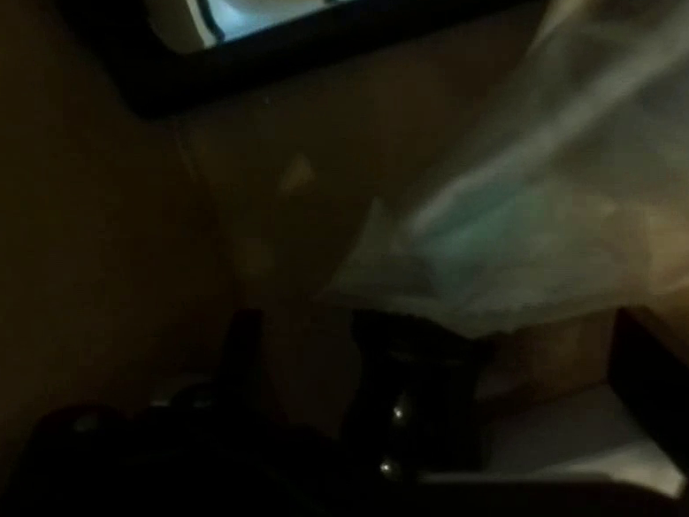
- Can you tell how far pixel (x=241, y=182) is from the camera?
- 171 millimeters
- Is it the case that pixel (x=129, y=397) is closer to the camera than pixel (x=203, y=139)? Return a boolean.
- true
- How far does the camera sit from pixel (x=272, y=49)?
- 144 millimeters
- i need the depth for pixel (x=53, y=189)
- 126 millimeters
- I need to know if pixel (x=268, y=161) is closer than 400 millimeters to the camera. Return a boolean.
- true
- Find the distance between pixel (x=186, y=257) and the camera.
- 163 millimeters
